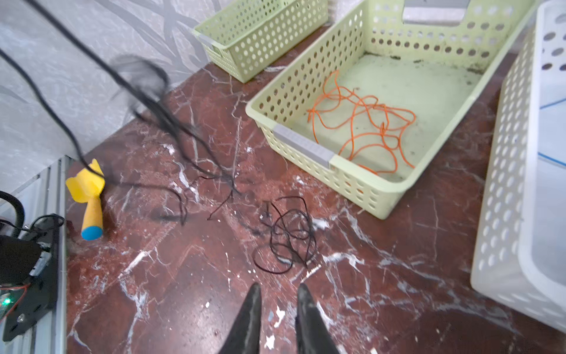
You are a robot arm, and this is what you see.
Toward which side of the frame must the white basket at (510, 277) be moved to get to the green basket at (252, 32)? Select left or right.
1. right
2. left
2
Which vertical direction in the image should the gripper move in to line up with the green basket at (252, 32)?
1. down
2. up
2
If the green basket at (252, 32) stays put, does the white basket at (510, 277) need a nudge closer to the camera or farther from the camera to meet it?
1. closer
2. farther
2
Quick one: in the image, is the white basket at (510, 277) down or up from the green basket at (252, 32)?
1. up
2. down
2
